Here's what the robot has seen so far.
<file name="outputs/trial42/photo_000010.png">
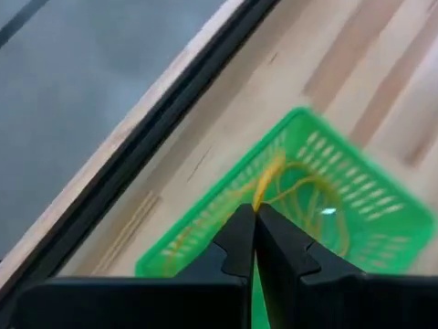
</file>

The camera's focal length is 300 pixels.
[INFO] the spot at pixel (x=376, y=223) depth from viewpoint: 21 centimetres
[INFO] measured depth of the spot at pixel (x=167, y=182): 25 centimetres
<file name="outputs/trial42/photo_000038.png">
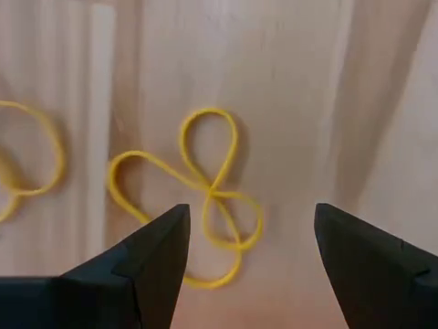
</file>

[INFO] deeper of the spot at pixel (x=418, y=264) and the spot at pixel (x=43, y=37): the spot at pixel (x=43, y=37)
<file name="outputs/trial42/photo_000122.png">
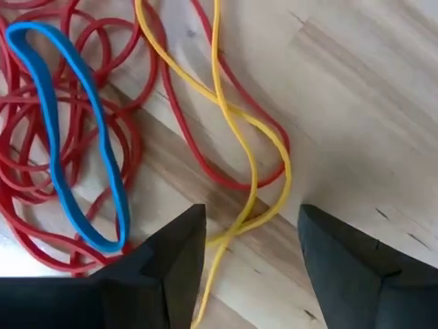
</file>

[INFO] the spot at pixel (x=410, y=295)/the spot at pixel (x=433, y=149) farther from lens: the spot at pixel (x=433, y=149)
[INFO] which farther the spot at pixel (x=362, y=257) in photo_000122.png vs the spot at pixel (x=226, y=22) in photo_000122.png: the spot at pixel (x=226, y=22) in photo_000122.png
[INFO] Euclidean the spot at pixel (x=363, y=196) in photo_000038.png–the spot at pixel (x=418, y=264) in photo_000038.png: 7 centimetres
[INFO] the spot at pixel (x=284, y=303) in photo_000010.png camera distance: 7 centimetres
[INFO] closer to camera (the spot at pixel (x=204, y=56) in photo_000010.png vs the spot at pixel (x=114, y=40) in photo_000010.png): the spot at pixel (x=204, y=56) in photo_000010.png
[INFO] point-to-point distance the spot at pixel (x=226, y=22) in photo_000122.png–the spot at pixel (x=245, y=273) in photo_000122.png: 9 centimetres
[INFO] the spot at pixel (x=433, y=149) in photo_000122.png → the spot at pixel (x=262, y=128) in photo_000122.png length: 6 centimetres
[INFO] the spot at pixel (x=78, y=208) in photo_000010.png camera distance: 24 centimetres
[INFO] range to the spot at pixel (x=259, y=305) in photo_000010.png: 21 centimetres
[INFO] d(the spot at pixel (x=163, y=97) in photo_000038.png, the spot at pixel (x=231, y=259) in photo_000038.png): 8 centimetres
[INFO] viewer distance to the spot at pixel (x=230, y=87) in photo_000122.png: 10 centimetres
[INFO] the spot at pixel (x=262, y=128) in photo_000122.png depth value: 10 centimetres
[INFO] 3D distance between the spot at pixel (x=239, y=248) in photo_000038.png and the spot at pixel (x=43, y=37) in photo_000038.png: 12 centimetres
